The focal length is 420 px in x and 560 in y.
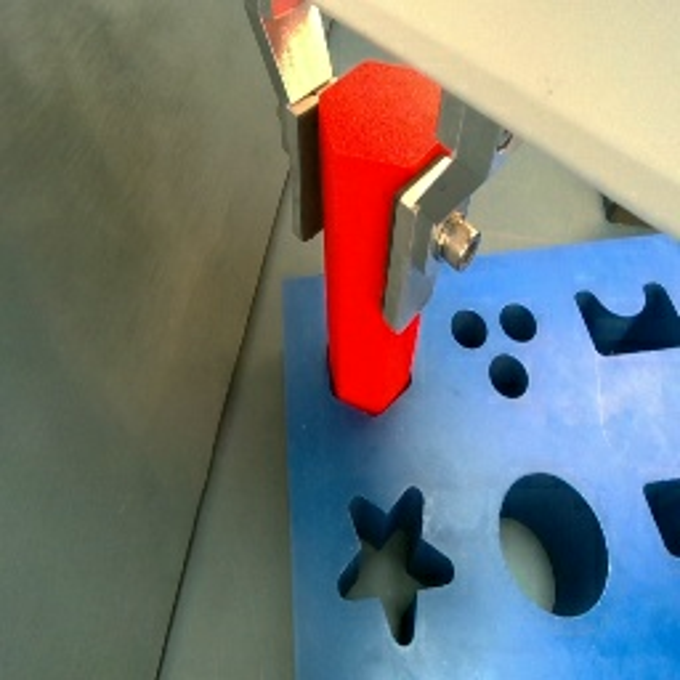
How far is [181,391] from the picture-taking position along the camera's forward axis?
0.23m

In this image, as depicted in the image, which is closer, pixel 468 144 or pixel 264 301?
pixel 468 144

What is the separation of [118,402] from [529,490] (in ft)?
0.66

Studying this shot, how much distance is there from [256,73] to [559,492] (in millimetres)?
305

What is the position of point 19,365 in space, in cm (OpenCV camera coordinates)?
(-13.3, 0.7, 17.5)

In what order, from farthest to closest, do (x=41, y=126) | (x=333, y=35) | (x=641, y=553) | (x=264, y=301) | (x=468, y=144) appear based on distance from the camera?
(x=333, y=35), (x=264, y=301), (x=41, y=126), (x=641, y=553), (x=468, y=144)

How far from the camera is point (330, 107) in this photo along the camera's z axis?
0.13 m

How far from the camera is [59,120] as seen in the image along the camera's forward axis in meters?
0.21

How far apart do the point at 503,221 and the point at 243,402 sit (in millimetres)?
221

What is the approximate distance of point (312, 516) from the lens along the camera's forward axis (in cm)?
18.0

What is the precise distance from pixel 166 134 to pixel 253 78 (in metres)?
0.10

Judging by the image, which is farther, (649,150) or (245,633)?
(245,633)

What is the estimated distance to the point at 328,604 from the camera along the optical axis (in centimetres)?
16.5

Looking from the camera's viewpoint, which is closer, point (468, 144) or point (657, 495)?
point (468, 144)

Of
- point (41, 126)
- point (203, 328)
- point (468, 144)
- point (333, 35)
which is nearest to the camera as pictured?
point (468, 144)

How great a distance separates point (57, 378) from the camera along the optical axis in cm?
18.5

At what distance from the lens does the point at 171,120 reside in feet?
0.85

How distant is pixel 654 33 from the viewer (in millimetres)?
58

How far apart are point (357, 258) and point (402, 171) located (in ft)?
0.10

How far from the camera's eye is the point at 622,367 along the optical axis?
207 millimetres

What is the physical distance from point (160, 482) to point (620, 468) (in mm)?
219

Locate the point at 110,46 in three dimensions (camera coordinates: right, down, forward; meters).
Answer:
(-0.128, -0.128, 0.237)

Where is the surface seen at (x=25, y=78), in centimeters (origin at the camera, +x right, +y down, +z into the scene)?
(-14.9, -9.6, 20.0)
